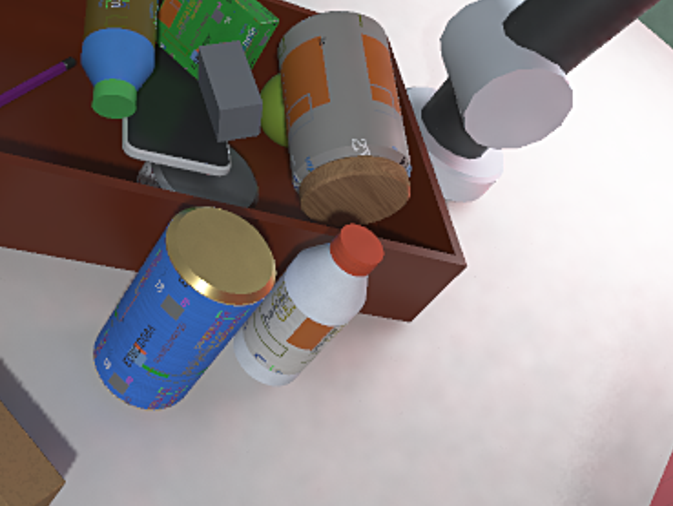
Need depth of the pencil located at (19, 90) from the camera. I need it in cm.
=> Approx. 65.8 centimetres.
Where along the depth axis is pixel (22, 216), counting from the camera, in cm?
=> Approx. 56.3 centimetres.
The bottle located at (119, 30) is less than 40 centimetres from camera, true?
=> No.
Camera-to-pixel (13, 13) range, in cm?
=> Approx. 71.6 centimetres.
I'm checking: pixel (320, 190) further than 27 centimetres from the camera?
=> Yes.
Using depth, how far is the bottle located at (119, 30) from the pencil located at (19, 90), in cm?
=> Approx. 8.9 centimetres.
